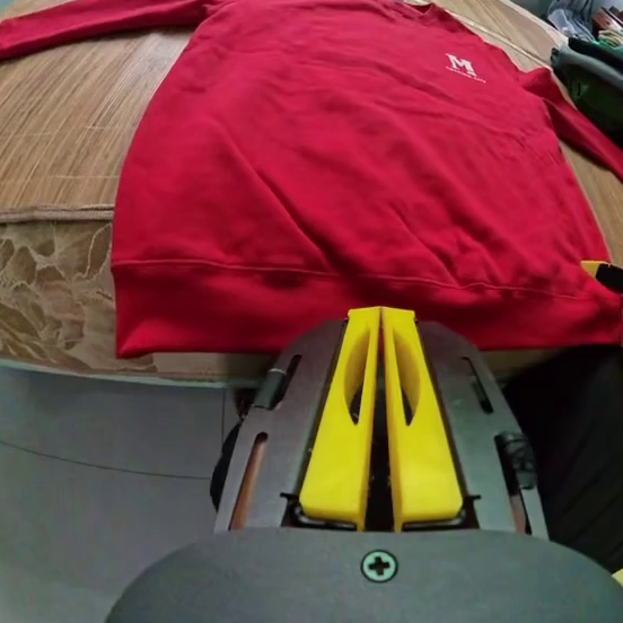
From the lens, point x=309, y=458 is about 7 cm away.
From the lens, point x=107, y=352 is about 27 cm away.
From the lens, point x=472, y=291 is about 25 cm away.
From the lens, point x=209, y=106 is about 25 cm away.
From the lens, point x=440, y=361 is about 9 cm away.
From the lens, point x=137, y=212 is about 21 cm away.
